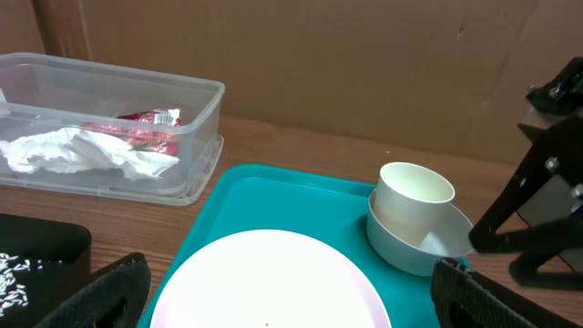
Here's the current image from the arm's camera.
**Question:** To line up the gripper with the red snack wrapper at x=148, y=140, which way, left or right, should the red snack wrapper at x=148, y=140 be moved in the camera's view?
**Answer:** right

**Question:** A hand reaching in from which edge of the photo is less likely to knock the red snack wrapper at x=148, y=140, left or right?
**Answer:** right

